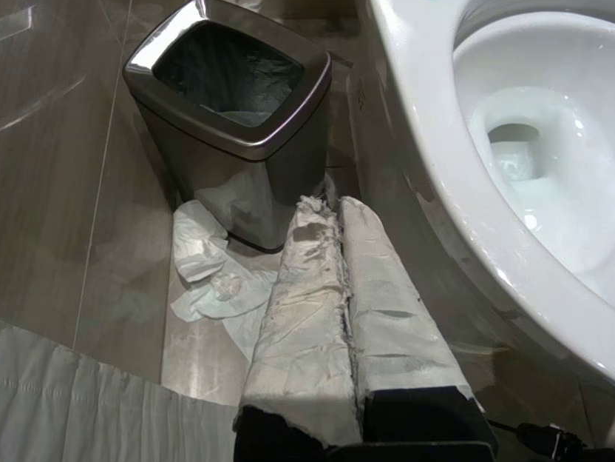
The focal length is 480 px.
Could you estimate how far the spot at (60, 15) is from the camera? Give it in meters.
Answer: 0.439 meters
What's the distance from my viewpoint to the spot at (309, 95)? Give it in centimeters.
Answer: 55.3 centimeters
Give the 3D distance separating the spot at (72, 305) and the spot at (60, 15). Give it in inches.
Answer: 10.7 inches
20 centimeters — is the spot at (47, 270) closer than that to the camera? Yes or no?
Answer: no
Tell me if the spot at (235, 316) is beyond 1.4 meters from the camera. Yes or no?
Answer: no
